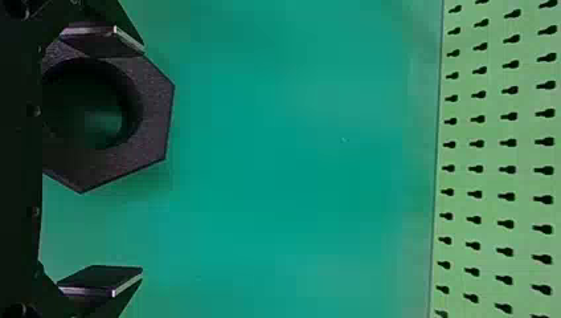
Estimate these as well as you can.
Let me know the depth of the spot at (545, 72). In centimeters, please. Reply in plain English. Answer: The distance from the camera to the spot at (545, 72) is 49.9 cm.
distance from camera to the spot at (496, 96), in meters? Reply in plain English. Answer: Looking through the camera, the spot at (496, 96) is about 0.548 m away.
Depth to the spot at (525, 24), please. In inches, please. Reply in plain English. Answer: The spot at (525, 24) is at a depth of 20.7 in.
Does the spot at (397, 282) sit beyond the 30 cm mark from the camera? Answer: yes
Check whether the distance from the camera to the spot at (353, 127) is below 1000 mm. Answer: yes
